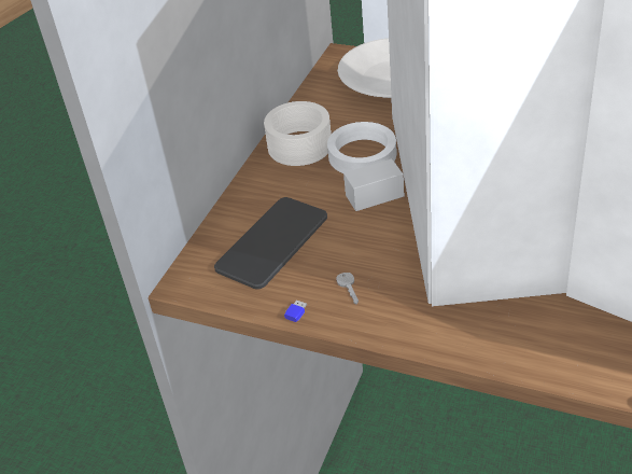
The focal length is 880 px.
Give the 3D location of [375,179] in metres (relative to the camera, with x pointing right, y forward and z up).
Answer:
(0.079, 1.173, 0.077)

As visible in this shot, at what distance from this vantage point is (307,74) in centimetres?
145.8

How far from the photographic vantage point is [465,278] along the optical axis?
40.20 inches

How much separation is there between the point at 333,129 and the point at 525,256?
438mm

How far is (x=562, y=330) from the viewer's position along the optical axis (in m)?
1.003

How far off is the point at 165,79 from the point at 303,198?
27.3 cm

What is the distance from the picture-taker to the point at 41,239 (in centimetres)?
262.6

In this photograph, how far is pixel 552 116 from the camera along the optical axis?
0.873 meters

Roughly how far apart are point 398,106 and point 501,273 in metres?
0.302

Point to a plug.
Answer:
[295, 311]

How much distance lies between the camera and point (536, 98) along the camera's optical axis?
857mm

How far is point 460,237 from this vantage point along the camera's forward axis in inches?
38.48

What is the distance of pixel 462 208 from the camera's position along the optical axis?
0.949 m

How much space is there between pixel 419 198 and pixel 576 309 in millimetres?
225

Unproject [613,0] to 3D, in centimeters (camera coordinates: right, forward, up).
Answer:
(26.7, 77.5, 21.2)
